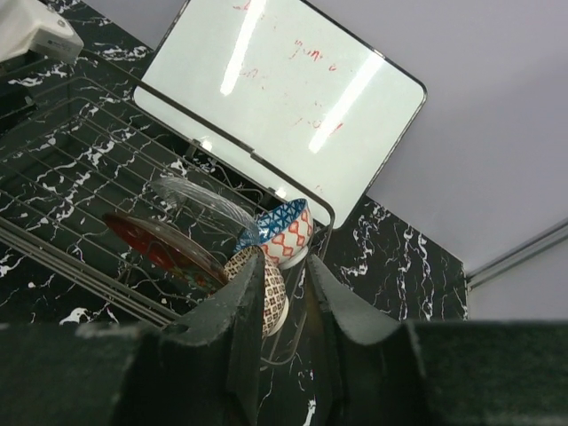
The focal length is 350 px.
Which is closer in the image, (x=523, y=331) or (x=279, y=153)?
(x=523, y=331)

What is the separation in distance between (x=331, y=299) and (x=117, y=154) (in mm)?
509

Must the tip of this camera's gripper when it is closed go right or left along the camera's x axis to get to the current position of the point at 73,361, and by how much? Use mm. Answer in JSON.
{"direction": "left", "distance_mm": 18}

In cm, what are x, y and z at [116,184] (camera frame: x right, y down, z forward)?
(-23.7, -4.5, 48.0)

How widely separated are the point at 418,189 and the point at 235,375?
0.71m

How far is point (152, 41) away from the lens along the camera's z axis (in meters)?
0.70

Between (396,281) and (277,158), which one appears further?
(396,281)

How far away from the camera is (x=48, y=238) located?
0.40 metres

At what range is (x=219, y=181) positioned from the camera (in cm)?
57.3

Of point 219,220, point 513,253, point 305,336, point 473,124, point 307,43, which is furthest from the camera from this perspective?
point 513,253

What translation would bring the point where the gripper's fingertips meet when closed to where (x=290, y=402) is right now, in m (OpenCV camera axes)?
(0.006, 0.206, 0.271)

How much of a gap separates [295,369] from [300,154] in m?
0.33

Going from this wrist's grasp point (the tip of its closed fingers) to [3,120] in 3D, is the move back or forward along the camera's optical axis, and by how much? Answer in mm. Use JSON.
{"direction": "forward", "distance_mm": 138}

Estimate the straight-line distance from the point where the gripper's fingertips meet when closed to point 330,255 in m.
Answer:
0.46

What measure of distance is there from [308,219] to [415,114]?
30.4 cm

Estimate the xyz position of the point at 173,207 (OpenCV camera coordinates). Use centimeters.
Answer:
(-16.6, -1.4, 50.6)

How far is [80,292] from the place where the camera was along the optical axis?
38.0 cm

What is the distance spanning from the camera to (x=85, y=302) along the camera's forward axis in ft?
1.24

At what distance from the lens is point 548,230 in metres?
0.68

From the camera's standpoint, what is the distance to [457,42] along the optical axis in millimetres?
545

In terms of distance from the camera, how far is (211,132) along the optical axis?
22.51 inches

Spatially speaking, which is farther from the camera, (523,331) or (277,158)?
(277,158)

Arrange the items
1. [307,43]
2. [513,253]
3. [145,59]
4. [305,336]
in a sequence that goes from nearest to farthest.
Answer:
1. [305,336]
2. [307,43]
3. [145,59]
4. [513,253]

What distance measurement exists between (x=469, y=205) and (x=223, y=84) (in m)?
0.54

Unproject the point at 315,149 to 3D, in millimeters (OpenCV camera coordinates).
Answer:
(47, -112, 582)

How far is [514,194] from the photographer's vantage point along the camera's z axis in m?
0.66

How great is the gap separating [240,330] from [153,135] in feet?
1.79
